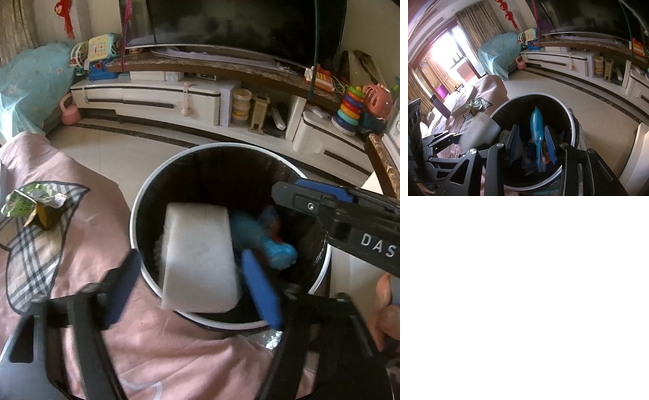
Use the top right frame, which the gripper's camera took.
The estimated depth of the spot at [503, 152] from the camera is 73 mm.
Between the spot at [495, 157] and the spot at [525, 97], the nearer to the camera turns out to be the spot at [495, 157].
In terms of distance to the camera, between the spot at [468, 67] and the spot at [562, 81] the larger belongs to the spot at [468, 67].
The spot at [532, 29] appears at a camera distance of 1020 mm.
